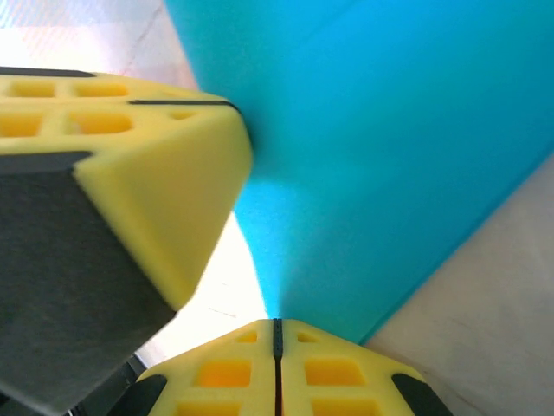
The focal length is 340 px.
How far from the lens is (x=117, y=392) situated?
40.1 centimetres

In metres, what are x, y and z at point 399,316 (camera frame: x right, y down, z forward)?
(0.025, 0.021, 0.067)

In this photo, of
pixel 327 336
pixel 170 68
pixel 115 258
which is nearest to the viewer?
pixel 115 258

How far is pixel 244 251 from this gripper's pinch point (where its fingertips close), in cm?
2.7

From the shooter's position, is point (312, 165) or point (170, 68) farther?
point (170, 68)

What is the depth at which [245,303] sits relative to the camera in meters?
0.119

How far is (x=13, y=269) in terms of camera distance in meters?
0.045

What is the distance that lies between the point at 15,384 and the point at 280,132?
65 millimetres

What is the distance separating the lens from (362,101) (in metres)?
0.055

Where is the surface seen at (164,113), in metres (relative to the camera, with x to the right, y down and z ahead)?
(-0.020, -0.018, 0.063)

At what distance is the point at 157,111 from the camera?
0.209 ft

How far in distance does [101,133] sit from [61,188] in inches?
0.86

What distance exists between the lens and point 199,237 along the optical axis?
65 millimetres

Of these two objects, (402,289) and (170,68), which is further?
(170,68)

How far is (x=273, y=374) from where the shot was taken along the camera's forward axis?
0.203 feet

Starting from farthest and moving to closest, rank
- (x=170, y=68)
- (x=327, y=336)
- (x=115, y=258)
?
(x=170, y=68), (x=327, y=336), (x=115, y=258)

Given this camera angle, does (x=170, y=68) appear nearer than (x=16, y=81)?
No

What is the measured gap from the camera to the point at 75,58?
6.30 inches

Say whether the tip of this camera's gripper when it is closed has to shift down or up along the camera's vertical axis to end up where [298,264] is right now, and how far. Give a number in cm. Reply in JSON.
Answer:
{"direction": "up", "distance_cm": 2.1}

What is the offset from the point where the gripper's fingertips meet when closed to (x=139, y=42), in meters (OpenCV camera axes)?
(-0.043, -0.088, 0.013)

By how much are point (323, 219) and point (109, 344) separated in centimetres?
4.7

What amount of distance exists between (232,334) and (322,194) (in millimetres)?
39

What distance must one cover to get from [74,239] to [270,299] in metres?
0.063

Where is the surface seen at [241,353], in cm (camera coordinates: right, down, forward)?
(-0.6, 3.0, 7.0)

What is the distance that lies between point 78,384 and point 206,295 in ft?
0.271

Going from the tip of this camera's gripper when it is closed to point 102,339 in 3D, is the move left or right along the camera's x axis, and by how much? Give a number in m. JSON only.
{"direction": "left", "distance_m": 0.032}

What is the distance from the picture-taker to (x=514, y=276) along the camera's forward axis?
0.048m
